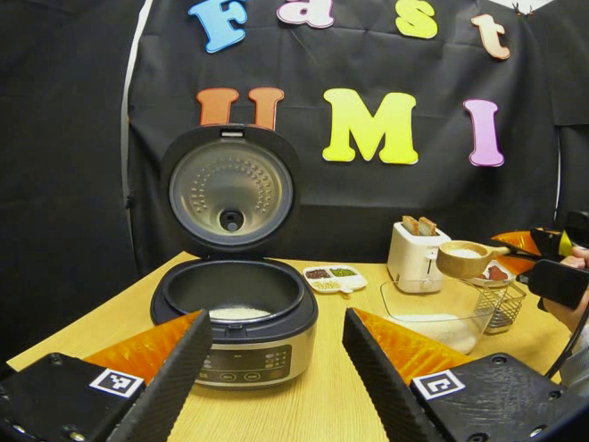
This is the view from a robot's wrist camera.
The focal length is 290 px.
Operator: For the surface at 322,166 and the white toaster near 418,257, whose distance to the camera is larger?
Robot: The surface at 322,166 is more distant.
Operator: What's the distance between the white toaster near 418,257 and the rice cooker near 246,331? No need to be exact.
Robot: My estimate is 45 cm.
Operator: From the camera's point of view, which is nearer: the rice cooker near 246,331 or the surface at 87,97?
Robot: The rice cooker near 246,331 is in front.
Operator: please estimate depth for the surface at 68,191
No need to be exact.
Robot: It's 67 cm away.
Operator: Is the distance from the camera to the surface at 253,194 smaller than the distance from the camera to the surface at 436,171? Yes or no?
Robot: Yes
